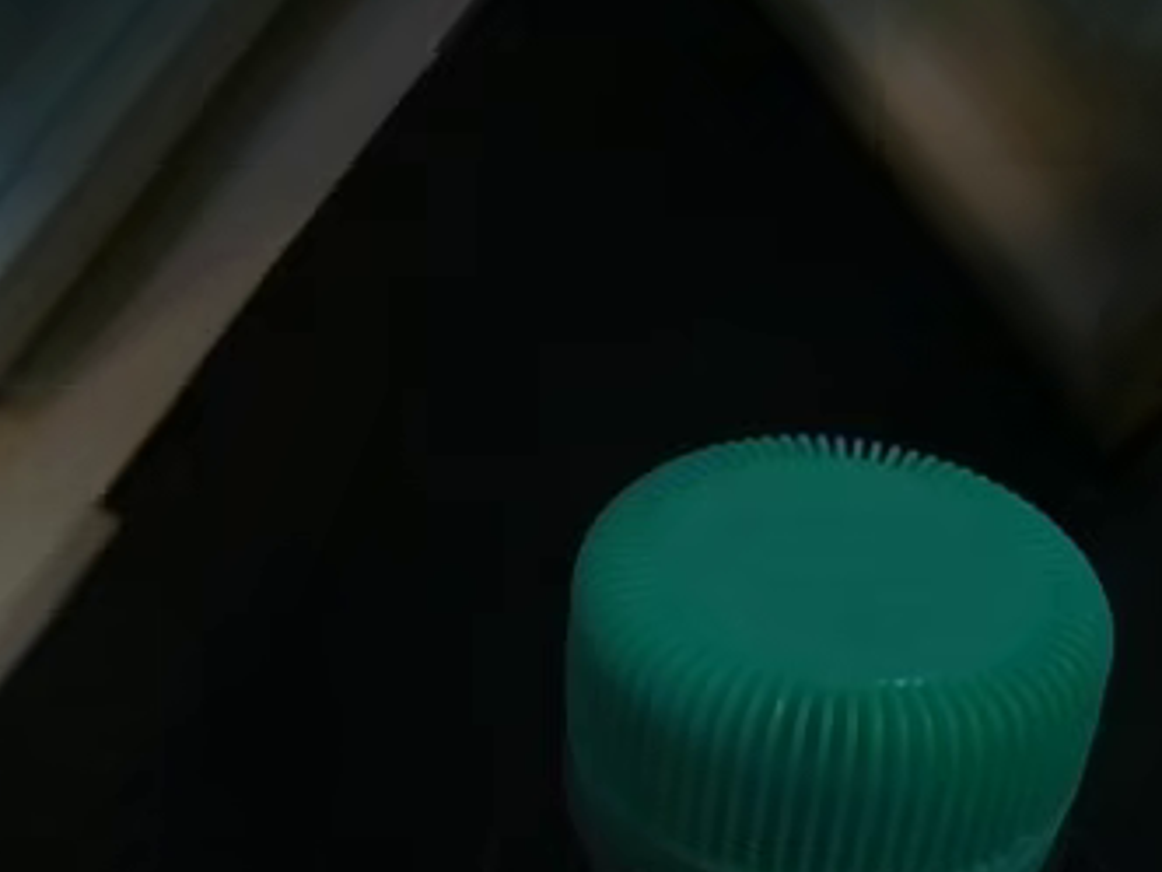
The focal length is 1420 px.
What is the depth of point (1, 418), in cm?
69.0
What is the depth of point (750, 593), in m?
0.072
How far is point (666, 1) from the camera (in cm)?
78.6
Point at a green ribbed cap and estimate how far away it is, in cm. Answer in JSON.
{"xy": [834, 646], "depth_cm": 6.9}
